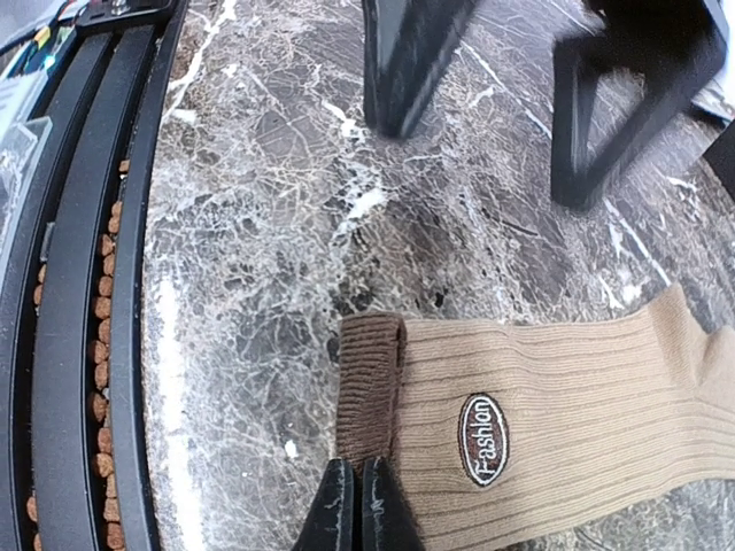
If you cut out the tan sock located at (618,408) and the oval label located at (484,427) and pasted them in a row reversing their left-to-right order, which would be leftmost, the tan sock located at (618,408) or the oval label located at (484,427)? the tan sock
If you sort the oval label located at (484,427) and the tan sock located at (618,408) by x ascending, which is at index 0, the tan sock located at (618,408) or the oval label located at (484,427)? the oval label
